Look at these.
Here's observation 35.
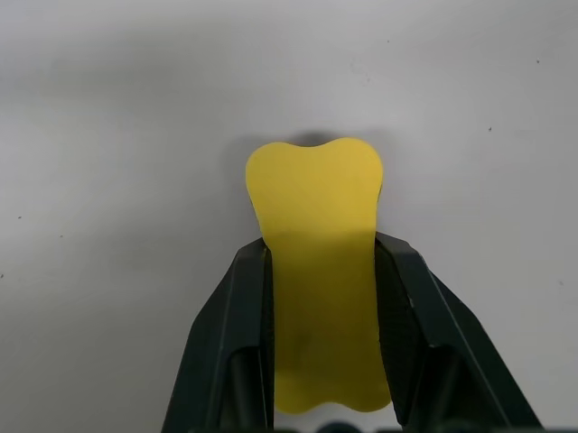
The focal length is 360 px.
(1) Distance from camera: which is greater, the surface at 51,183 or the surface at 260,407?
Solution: The surface at 51,183
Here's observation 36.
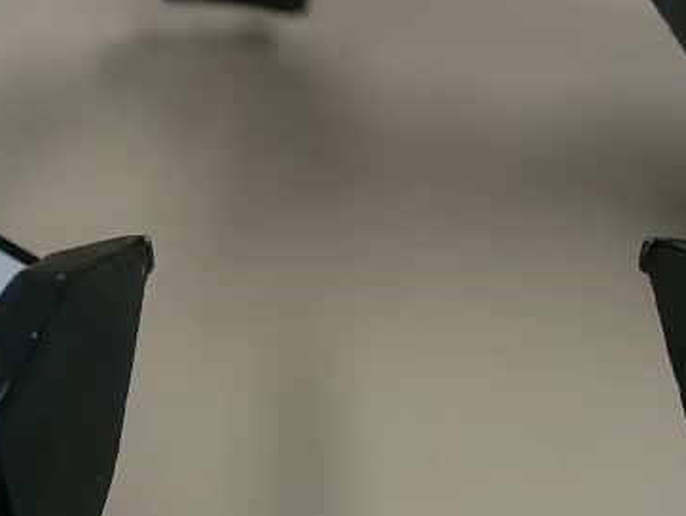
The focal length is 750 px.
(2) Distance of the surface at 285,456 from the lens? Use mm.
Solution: Around 203mm
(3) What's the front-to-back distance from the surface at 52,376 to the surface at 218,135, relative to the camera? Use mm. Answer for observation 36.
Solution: Around 241mm
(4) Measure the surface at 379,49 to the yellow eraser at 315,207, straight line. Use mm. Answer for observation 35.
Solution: Around 59mm
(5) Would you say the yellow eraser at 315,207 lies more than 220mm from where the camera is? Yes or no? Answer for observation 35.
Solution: No
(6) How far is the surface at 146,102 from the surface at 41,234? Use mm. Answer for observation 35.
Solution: Around 50mm
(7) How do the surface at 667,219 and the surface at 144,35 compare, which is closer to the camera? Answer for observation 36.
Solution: The surface at 667,219
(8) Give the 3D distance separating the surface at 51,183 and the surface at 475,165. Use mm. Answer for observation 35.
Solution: Around 129mm
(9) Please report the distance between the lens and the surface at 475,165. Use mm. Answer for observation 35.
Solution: Around 110mm
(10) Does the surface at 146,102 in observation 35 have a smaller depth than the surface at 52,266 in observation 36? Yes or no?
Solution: No
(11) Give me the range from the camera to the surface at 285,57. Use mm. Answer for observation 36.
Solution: Around 356mm
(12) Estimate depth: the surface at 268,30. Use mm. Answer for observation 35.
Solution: Around 108mm
